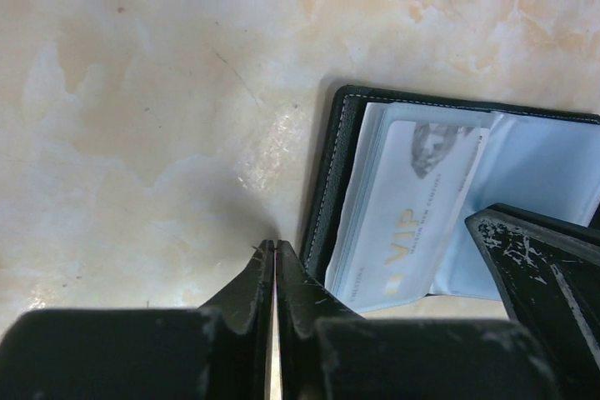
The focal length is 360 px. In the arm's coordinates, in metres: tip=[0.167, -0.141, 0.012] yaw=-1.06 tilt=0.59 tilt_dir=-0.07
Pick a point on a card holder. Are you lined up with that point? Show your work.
Card holder: pixel (355, 96)
Going straight down, the gripper lands at: (272, 243)
Offset right in the picture ≈ 0.029 m
Offset up in the picture ≈ 0.060 m
Picture right, in the arm's axes = (cos(yaw), sin(yaw)) = (cos(-1.06), sin(-1.06)) = (0.489, -0.872)
Picture up, in the arm's axes = (-sin(yaw), cos(yaw)) = (0.872, 0.489)
Move = offset right * picture right + offset up * picture up = 0.029 * (0.489, -0.872) + 0.060 * (0.872, 0.489) = (0.067, 0.004) m
New position = tip + move = (0.167, -0.141) + (0.067, 0.004) = (0.234, -0.137) m
Distance to move = sqrt(0.067^2 + 0.004^2) = 0.067 m
Lined up (within 0.02 m)? 0.067 >= 0.02, so no
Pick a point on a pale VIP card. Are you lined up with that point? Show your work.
Pale VIP card: pixel (431, 153)
Going straight down, the gripper lands at: (272, 243)
Offset right in the picture ≈ 0.060 m
Offset up in the picture ≈ 0.037 m
Picture right, in the arm's axes = (cos(yaw), sin(yaw)) = (cos(-1.06), sin(-1.06)) = (0.489, -0.872)
Picture up, in the arm's axes = (-sin(yaw), cos(yaw)) = (0.872, 0.489)
Move = offset right * picture right + offset up * picture up = 0.060 * (0.489, -0.872) + 0.037 * (0.872, 0.489) = (0.062, -0.034) m
New position = tip + move = (0.167, -0.141) + (0.062, -0.034) = (0.229, -0.175) m
Distance to move = sqrt(0.062^2 + (-0.034)^2) = 0.071 m
Lined up (within 0.02 m)? 0.071 >= 0.02, so no
